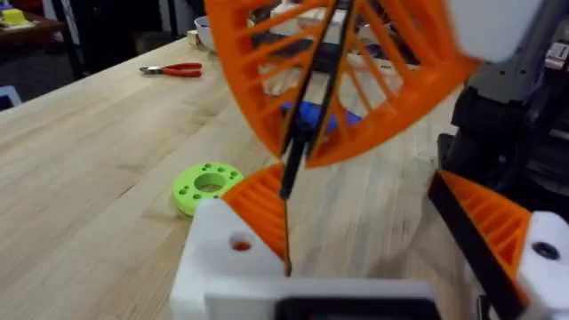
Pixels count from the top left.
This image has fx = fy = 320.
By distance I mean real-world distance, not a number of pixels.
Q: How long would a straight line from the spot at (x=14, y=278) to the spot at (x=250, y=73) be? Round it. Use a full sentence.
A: The segment joining the spot at (x=14, y=278) and the spot at (x=250, y=73) has a length of 33 centimetres.
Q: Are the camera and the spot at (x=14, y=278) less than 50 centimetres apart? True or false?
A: True
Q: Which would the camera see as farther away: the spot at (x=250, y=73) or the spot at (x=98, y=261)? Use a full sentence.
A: Looking at the spot at (x=250, y=73) and the spot at (x=98, y=261), the one further back is the spot at (x=98, y=261).
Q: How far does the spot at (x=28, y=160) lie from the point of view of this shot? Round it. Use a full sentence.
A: The distance between the camera and the spot at (x=28, y=160) comes out to 44 centimetres.
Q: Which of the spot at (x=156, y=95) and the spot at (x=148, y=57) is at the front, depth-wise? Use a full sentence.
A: Measured from the camera, the closer of the spot at (x=156, y=95) and the spot at (x=148, y=57) is the spot at (x=156, y=95).
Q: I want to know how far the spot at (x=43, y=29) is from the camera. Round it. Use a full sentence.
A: Measured from the camera, the spot at (x=43, y=29) is 129 centimetres away.
